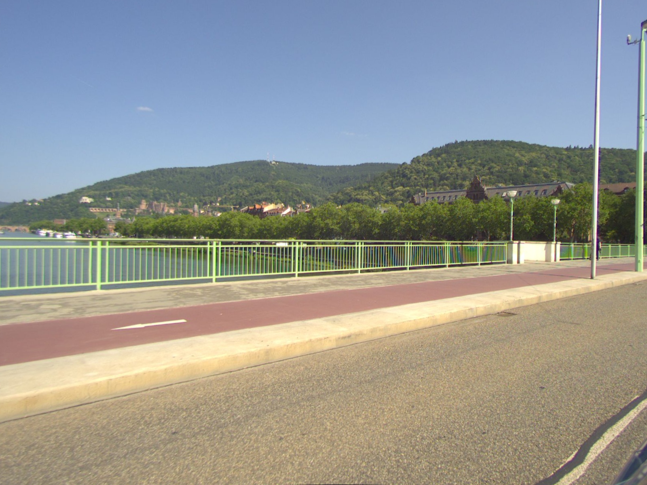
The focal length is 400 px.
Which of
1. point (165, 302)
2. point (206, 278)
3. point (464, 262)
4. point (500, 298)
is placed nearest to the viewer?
point (165, 302)

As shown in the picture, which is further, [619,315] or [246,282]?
[246,282]

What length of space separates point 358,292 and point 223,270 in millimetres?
3483

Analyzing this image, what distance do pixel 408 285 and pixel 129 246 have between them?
6.61m

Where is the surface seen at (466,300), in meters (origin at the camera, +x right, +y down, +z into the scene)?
(3.06, 1.18, 8.43)

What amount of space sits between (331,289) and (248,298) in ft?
7.00

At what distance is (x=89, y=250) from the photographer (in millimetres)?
8190

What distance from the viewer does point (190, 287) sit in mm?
9187

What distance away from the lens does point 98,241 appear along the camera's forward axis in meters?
8.47

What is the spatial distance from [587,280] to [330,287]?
8.91m

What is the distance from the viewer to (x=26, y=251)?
771 cm

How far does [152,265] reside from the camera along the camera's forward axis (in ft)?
30.0

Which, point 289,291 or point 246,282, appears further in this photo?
point 246,282

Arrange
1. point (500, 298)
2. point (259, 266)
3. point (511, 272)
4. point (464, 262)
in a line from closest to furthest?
point (500, 298)
point (259, 266)
point (511, 272)
point (464, 262)

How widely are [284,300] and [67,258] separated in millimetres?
4369

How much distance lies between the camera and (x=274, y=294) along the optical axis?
8.57 m

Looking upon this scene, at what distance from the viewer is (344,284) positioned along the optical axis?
33.4ft

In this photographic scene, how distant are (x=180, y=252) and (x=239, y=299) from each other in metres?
2.33

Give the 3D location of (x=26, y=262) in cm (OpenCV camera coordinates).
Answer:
(-556, 36, 775)

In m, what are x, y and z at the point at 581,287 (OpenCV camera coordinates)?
(7.48, 1.27, 11.34)

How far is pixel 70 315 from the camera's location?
630 centimetres

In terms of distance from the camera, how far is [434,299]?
8.38 meters

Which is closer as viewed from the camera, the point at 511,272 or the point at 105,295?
the point at 105,295
